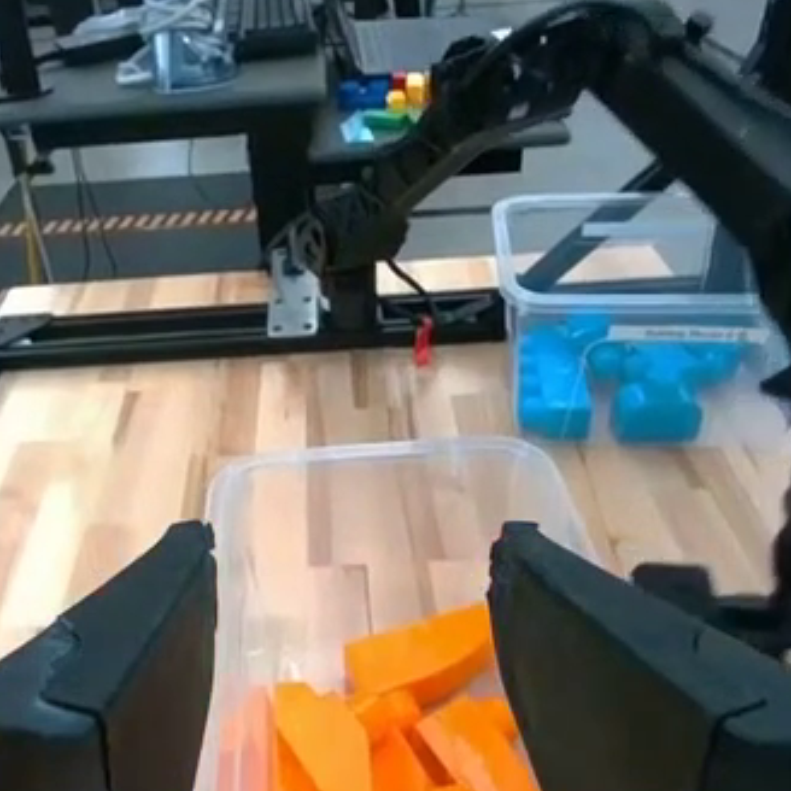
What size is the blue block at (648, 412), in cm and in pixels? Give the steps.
Actual size ≈ 7.0 cm
Edges: (611, 412), (702, 412)
Size in the image = 702 − 611 = 91 px
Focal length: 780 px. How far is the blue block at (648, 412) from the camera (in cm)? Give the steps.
Distance from the camera = focal length × actual size / size in the image = 780 × 7.0 / 91 = 60.0 cm
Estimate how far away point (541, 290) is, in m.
0.746
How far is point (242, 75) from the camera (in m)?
1.087
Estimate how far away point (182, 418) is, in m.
0.723
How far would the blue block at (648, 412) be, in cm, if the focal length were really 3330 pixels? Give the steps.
Distance from the camera = focal length × actual size / size in the image = 3330 × 7.0 / 91 = 256.2 cm
